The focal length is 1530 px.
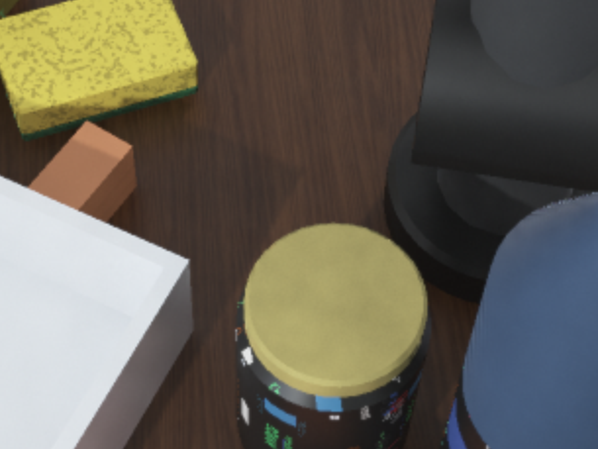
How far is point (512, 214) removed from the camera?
78.1 centimetres

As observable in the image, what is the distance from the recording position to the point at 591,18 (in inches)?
26.26

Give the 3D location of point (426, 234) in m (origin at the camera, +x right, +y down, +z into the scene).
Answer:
(0.066, 0.005, 0.798)

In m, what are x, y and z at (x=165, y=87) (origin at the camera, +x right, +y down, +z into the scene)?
(-0.074, -0.077, 0.864)

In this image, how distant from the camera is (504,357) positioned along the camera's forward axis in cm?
55.2

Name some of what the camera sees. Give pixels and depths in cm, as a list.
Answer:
- sponge [93, 57]: 85.5 cm
- block [89, 173]: 80.5 cm
- jar [330, 357]: 65.5 cm

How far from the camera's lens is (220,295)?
816 mm

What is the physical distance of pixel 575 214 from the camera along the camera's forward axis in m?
0.526

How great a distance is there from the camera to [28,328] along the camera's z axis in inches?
31.51

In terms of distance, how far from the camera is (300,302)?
667 mm

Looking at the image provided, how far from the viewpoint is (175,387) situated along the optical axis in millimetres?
789
